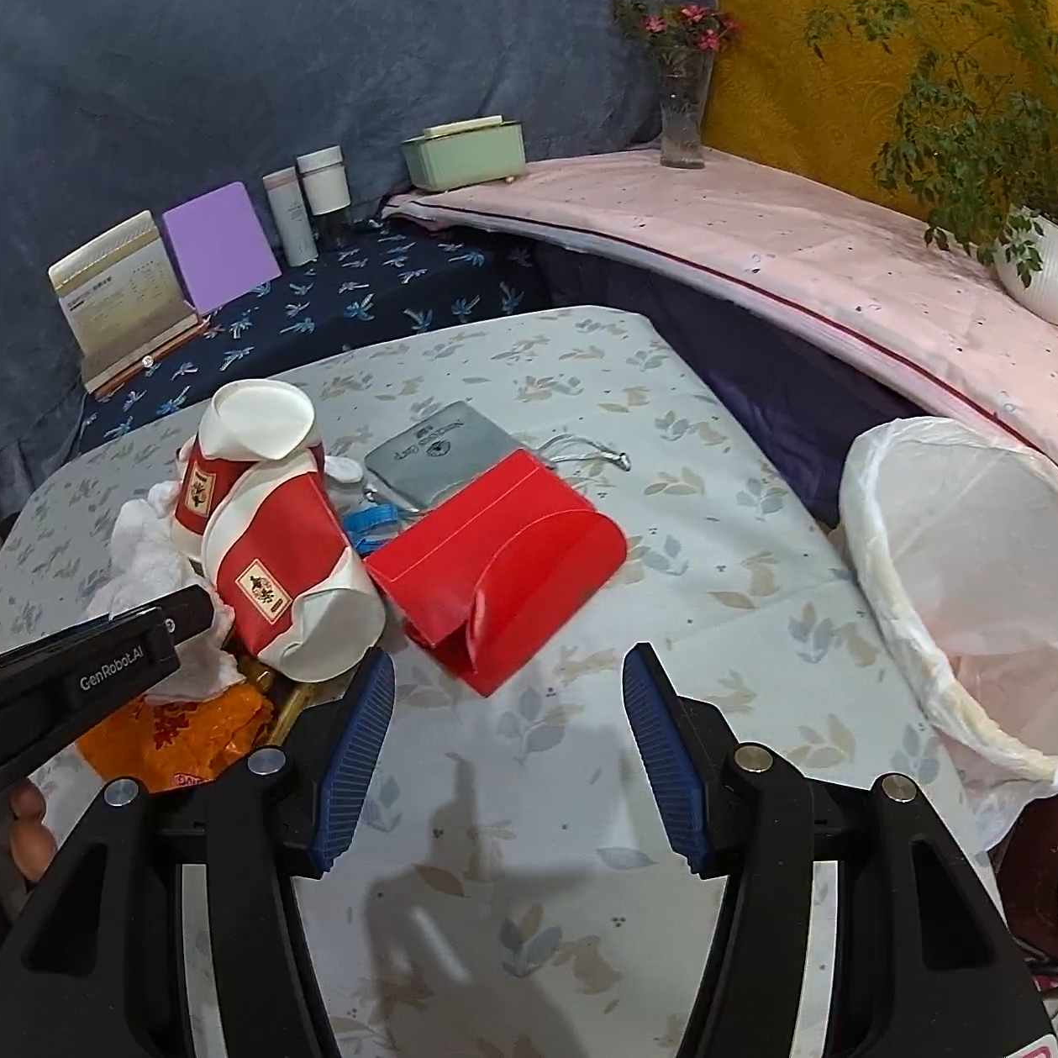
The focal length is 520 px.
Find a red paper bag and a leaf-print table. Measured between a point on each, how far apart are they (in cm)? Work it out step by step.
Red paper bag: pixel (505, 562), depth ~ 19.8 cm
Leaf-print table: pixel (673, 503), depth ~ 25.9 cm
Difference in the image plane ~ 9.0 cm
Depth difference = 25.9 - 19.8 = 6.1 cm
Distance = sqrt(difference in the image plane**2 + depth difference**2) = sqrt(9.0**2 + 6.1**2) = 10.9 cm
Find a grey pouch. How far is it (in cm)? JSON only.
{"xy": [439, 453], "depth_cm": 30.4}
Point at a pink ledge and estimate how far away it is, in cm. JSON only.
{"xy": [841, 260], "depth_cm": 42.1}
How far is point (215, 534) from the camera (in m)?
0.210
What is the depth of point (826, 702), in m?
0.173
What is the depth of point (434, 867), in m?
0.158
